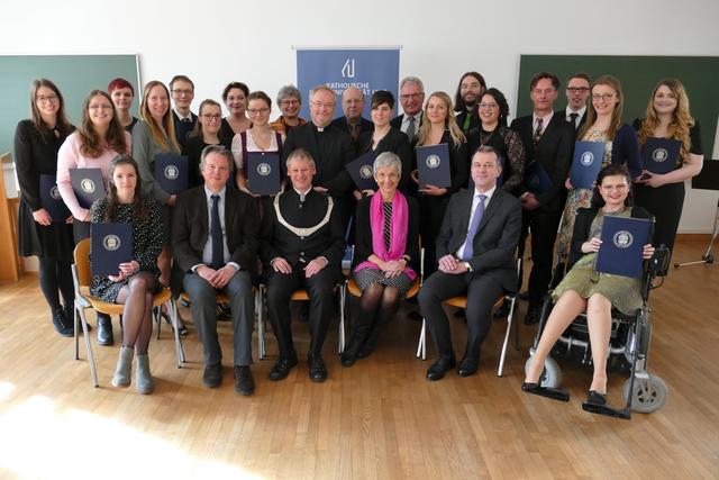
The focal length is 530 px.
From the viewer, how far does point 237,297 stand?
317 centimetres

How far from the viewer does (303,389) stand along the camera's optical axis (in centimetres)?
314

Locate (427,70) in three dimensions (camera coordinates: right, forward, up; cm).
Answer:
(78, 607, 194)

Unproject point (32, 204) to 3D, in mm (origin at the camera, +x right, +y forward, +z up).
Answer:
(-2199, 3570, 241)

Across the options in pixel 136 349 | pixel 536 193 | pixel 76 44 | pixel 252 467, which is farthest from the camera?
pixel 76 44

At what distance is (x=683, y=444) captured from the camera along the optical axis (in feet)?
8.58

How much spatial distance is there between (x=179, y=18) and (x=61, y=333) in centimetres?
376

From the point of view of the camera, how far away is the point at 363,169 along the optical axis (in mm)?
3621

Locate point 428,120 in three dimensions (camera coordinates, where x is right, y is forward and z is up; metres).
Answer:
(0.49, 3.76, 0.84)

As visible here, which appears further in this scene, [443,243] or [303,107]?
[303,107]

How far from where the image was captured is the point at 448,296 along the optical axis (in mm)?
3305

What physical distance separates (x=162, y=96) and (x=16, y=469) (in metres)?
2.32

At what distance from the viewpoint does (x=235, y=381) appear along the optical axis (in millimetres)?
3197

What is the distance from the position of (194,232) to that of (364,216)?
109cm

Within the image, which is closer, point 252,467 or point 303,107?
point 252,467

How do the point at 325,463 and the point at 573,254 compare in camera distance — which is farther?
the point at 573,254

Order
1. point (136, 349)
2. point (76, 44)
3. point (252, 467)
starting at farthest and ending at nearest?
point (76, 44) > point (136, 349) > point (252, 467)

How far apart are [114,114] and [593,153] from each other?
312 cm

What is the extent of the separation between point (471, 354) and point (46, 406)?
2.47 metres

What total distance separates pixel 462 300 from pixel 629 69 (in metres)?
4.40

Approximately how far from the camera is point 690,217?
22.4 ft

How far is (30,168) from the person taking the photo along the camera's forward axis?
3.52 meters

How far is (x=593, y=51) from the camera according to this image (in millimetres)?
6055
